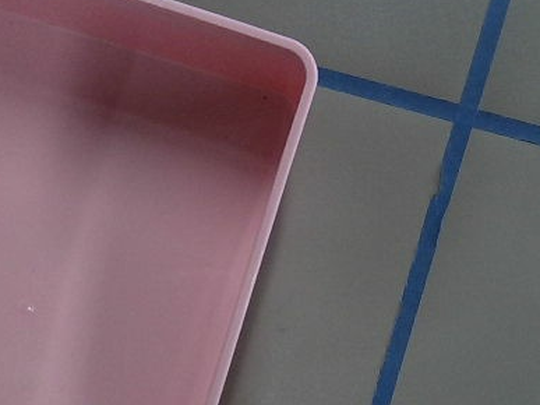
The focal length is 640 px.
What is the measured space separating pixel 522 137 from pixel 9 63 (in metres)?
0.284

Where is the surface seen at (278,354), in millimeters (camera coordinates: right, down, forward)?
(5, 84, 359)

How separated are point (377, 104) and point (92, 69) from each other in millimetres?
157

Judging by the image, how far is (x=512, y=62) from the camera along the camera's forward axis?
343 millimetres

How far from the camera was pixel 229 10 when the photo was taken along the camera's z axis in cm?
35.3

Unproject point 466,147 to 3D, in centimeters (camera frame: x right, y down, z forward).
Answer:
(10.6, -3.0, 34.7)

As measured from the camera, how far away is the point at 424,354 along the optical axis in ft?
1.157

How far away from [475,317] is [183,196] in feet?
0.568

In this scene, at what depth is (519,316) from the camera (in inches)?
13.70

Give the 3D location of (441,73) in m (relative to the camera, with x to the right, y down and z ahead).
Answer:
(0.093, -0.070, 0.346)

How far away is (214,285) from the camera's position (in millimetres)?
358

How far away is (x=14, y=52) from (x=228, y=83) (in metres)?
0.120

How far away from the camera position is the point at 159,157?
1.171 ft

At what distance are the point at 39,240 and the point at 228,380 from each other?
13.1 cm

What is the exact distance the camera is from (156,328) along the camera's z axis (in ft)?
1.185

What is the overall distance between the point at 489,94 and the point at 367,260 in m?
0.111

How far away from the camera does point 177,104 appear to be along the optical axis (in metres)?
0.355

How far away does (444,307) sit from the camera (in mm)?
351
